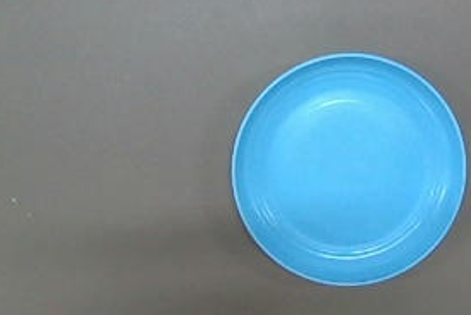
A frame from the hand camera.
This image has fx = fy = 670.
**Can I get the width of the blue plate at (348,157)?
Options: 10.8 cm | 19.6 cm**
19.6 cm

